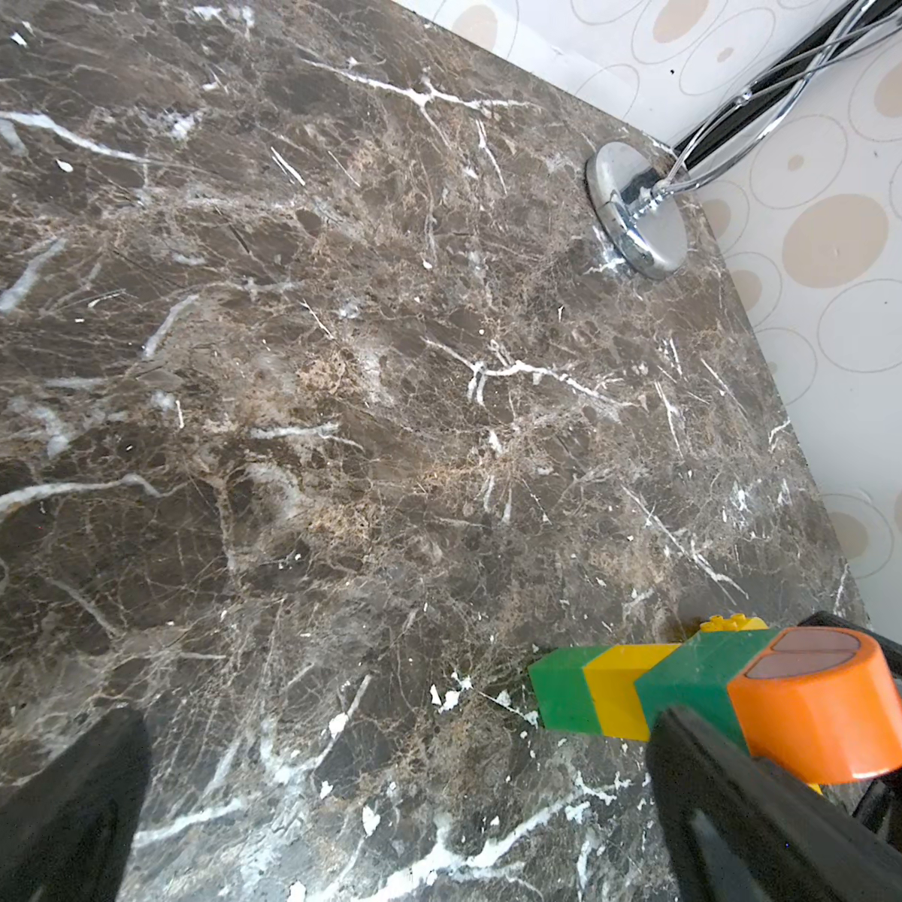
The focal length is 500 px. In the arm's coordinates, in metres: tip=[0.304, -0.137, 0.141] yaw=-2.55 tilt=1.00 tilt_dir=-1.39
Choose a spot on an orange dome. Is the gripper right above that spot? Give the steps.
Orange dome: at (821, 707)
Spot straight below the gripper: (217, 711)
Offset right in the picture ≈ 0.165 m
Offset up in the picture ≈ 0.001 m
Picture right, in the arm's axes = (cos(yaw), sin(yaw)) = (cos(-2.55), sin(-2.55)) = (-0.830, -0.558)
Picture up, in the arm's axes = (-sin(yaw), cos(yaw)) = (0.558, -0.830)
Move = offset right * picture right + offset up * picture up = 0.165 * (-0.830, -0.558) + 0.001 * (0.558, -0.830) = (-0.136, -0.093) m
New position = tip + move = (0.304, -0.137) + (-0.136, -0.093) = (0.168, -0.230) m
Length of the move = sqrt((-0.136)^2 + (-0.093)^2) = 0.165 m
Lined up (within 0.02 m)? 0.165 >= 0.02, so no
